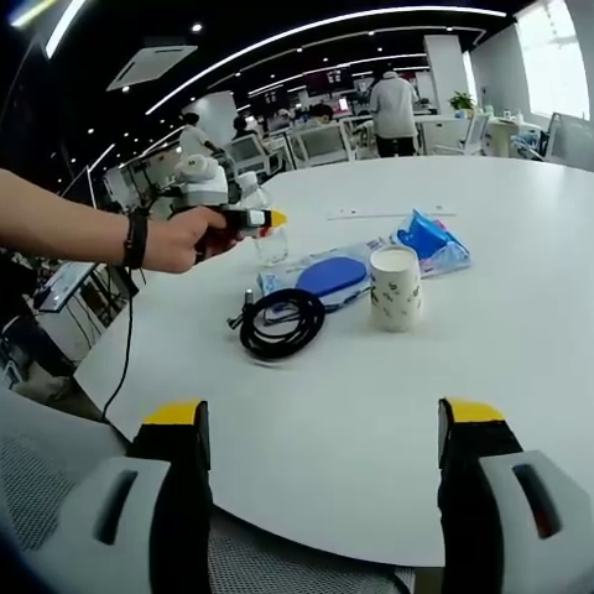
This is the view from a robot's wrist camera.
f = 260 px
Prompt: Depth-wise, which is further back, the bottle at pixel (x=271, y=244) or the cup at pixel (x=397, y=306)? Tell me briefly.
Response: The bottle is farther.

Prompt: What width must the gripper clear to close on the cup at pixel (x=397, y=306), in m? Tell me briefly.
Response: My estimate is 0.056 m.

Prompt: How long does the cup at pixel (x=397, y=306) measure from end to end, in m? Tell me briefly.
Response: 0.095 m.

